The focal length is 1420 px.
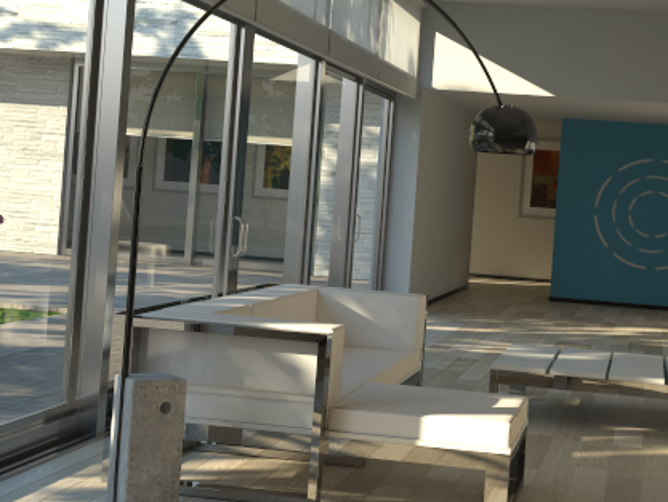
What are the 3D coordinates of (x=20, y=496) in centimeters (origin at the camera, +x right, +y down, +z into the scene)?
(-112, 87, 520)

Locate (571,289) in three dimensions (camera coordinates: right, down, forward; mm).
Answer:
(2837, 459, 16882)

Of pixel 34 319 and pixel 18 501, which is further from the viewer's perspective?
pixel 34 319

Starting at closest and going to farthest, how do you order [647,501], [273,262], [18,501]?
[18,501] < [647,501] < [273,262]

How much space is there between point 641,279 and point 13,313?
1199 centimetres

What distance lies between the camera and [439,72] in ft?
44.9

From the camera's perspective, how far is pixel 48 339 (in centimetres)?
611

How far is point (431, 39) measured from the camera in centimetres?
1370

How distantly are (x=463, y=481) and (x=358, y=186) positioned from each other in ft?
20.3

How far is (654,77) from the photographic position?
13253 mm

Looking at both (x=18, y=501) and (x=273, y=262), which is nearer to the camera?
(x=18, y=501)

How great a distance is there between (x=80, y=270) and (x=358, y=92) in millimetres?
5762

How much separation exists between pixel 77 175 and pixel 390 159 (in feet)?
25.3

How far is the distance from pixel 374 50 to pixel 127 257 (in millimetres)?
5308

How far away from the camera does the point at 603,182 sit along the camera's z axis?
16770 millimetres

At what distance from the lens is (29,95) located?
572 centimetres

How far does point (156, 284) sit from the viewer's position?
710cm

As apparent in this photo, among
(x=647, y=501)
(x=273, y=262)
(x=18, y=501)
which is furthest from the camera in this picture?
(x=273, y=262)

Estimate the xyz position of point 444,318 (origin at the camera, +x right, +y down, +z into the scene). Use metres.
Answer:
(1.07, 0.64, 13.65)

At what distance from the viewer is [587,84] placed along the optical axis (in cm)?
1339

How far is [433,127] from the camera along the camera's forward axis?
1456cm

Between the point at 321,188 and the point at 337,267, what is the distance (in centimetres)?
99
